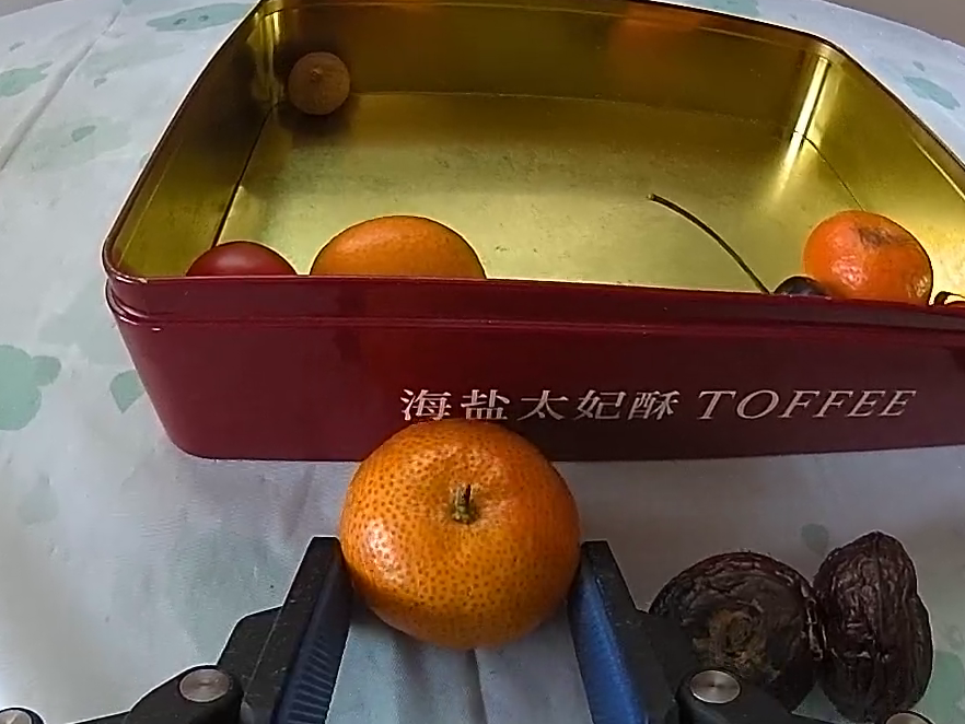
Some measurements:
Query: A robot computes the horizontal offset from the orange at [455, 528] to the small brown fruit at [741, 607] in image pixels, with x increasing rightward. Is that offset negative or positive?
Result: positive
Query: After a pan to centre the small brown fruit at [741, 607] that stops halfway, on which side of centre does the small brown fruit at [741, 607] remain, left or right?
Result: right
